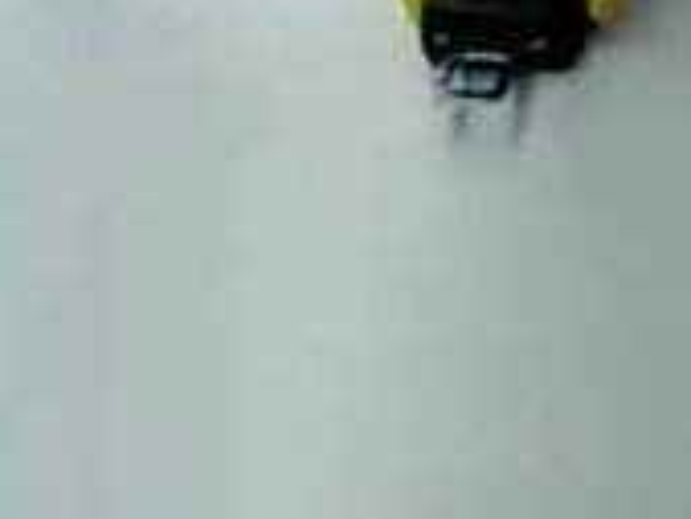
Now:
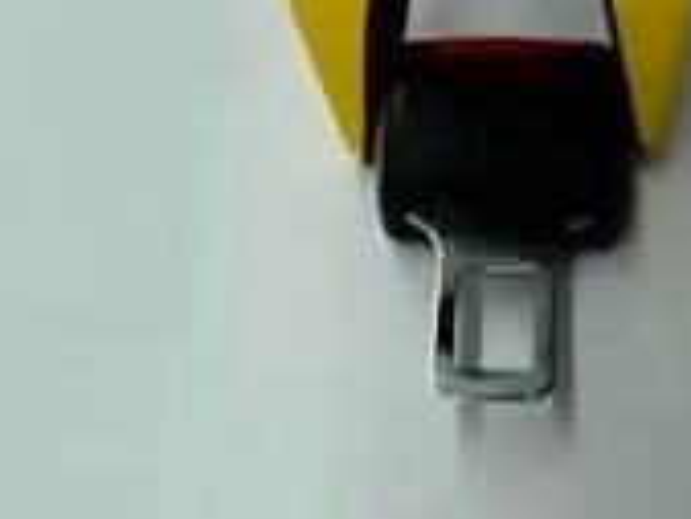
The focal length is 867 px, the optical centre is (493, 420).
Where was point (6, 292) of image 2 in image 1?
[38, 348]
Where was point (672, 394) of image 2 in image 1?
[659, 429]
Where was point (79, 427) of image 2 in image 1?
[105, 465]
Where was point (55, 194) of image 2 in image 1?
[86, 264]
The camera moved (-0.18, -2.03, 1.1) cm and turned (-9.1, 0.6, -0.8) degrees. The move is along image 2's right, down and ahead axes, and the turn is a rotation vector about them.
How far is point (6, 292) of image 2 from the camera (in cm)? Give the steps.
Same point in image 1: (38, 348)
Lens distortion: too large to triangulate
Depth by eye ~ 18.0 cm
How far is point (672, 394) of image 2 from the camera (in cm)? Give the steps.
Same point in image 1: (659, 429)
Lens distortion: small
With the camera's turn undone = (659, 429) rotated by (9.1, -0.6, 0.8) degrees = (652, 293)
Disparity in y = 293 - 394 = -101 px
Pixels from centre = 293 - 420 = -127 px
Depth = (focal length * move down - pixels from centre * move ahead) / disparity = (867 * (-2.03) - (-127) * 1.1) / (-101) = (-1760.01 - (-139.7)) / (-101) = -1620.31 / (-101) = 16.0 cm
